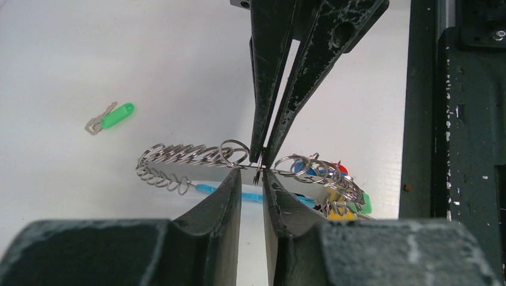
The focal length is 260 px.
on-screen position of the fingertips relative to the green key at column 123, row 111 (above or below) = below
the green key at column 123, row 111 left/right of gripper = left
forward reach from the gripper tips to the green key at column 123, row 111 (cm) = 16.8
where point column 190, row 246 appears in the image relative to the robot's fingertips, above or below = below
